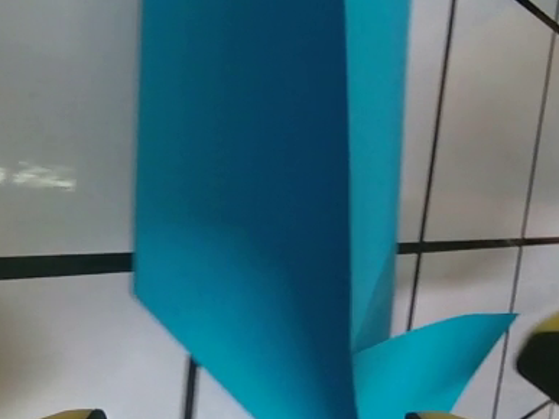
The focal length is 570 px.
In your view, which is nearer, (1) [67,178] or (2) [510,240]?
(1) [67,178]

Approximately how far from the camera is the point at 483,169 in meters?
0.232

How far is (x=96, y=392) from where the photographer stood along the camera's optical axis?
0.110m

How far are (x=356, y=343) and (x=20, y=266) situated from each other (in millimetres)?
104

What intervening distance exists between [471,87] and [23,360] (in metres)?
0.179

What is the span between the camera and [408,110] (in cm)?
18.4

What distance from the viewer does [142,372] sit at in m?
0.118

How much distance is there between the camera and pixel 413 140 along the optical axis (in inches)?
7.43

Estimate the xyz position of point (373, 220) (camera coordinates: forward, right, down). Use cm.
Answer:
(16.9, 2.7, 0.3)

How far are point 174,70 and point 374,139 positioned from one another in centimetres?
7.1

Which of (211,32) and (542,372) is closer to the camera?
(211,32)

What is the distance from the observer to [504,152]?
24.6cm

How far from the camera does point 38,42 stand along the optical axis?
93 mm

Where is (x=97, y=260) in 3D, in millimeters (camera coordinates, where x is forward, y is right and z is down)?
(107, -35, 10)

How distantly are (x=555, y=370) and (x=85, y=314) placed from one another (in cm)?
14.3

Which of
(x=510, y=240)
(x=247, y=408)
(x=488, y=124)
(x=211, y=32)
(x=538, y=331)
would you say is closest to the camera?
(x=211, y=32)

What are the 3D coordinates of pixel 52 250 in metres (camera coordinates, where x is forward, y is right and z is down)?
(0.100, -0.041, 0.007)

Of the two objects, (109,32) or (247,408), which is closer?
(109,32)

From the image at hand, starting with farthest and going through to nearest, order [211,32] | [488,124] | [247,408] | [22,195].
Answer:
[488,124] > [247,408] > [211,32] > [22,195]

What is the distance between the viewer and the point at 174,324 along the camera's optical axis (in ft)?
0.398

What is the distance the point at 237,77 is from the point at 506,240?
0.181 m

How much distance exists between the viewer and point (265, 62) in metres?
0.130

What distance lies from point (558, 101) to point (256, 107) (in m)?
0.215
